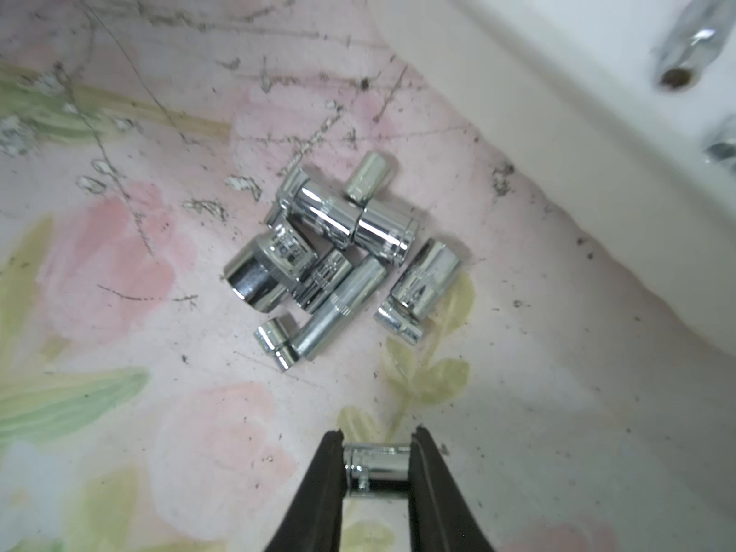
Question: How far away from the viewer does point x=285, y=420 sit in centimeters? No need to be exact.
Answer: 13

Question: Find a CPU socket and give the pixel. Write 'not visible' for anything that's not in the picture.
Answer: not visible

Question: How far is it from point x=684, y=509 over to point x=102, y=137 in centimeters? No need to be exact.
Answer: 28

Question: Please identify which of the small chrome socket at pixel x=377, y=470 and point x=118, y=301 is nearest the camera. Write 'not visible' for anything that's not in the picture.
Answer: small chrome socket at pixel x=377, y=470

